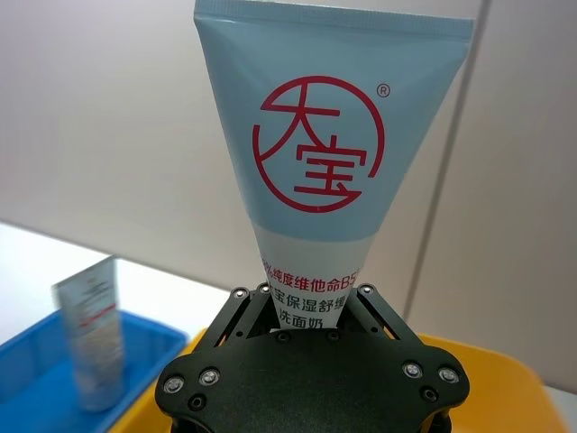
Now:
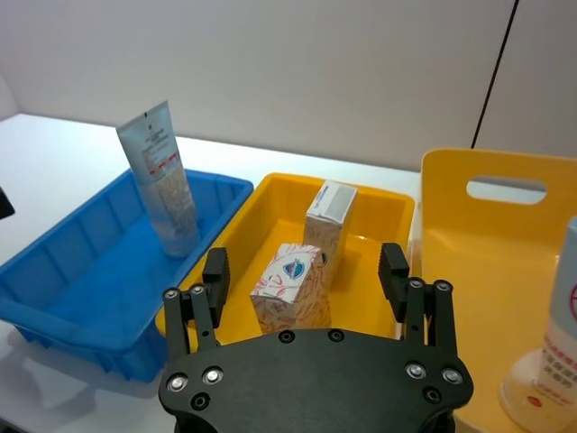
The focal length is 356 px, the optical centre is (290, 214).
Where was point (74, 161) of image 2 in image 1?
[17, 278]
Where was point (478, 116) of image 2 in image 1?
[409, 285]
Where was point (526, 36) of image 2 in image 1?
[443, 227]
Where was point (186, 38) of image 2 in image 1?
[155, 181]
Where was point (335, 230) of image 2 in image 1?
hidden
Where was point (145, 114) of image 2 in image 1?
[88, 269]
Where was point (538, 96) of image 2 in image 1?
[458, 275]
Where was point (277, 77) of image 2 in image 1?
[233, 225]
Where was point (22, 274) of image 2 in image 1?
out of view
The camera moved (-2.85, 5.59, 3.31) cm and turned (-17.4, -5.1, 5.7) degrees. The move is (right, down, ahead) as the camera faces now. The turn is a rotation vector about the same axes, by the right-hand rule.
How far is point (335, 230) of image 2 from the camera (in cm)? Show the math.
Same point in image 1: hidden, so can't triangulate
Depth ~ 30.6 cm
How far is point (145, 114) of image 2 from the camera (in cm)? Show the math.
Same point in image 1: (88, 269)
Lens distortion: small
With the camera's turn undone = (88, 269) rotated by (17.4, 5.1, -5.7) degrees = (130, 178)
Disparity in y = 178 - 114 = 64 px
Pixels from centre = 178 - 214 = -36 px
Depth = (focal length * move down - pixels from centre * move ahead) / disparity = (356 * 5.59 - (-36) * 3.31) / 64 = (1990.04 - (-119.16)) / 64 = 2109.2 / 64 = 33.0 cm
